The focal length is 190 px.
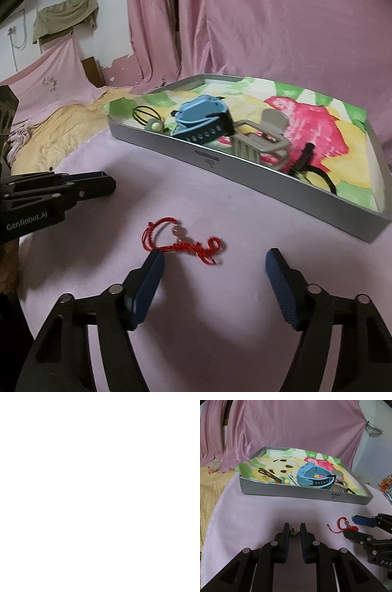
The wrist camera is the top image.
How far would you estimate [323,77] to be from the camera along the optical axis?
1.907 ft

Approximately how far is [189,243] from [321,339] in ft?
0.341

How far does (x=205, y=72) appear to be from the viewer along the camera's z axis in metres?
0.766

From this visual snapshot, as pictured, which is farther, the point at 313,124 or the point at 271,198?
the point at 313,124

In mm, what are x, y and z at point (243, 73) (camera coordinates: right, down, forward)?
(218, -612, 765)

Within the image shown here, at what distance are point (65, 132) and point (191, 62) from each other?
0.982 m

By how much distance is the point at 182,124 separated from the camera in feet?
0.615

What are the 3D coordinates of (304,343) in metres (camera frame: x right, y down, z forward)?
(0.034, 0.048, 0.039)

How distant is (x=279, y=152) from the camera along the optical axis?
15.8 centimetres

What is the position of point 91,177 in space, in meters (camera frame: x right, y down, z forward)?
(-0.104, -0.019, 0.164)

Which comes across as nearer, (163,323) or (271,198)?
(163,323)

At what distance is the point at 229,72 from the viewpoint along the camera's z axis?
777 mm

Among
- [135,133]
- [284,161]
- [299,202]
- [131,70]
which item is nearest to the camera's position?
[299,202]

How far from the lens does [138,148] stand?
22.2 centimetres

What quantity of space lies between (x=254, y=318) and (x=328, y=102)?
1.111ft

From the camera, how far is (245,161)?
0.134 m

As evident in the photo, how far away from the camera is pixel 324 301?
2.18 inches

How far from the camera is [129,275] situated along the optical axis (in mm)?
85

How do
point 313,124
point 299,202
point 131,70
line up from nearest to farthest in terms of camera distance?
1. point 299,202
2. point 313,124
3. point 131,70

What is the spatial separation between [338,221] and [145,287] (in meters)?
0.143

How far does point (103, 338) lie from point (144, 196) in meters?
0.132

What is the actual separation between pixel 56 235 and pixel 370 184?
13.38 inches

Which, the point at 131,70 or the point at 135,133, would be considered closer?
the point at 135,133
